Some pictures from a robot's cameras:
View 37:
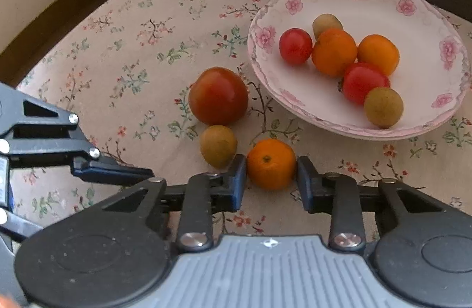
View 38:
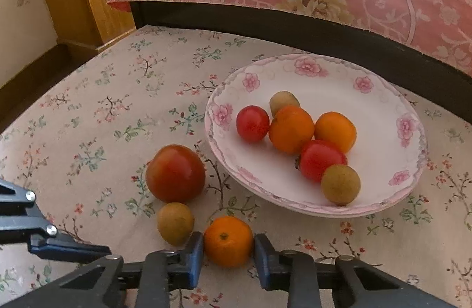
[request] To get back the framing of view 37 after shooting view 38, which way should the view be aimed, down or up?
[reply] Down
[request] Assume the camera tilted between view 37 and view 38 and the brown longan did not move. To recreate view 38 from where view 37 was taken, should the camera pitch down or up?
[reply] Up
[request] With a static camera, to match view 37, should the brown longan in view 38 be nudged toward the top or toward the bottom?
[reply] Toward the top
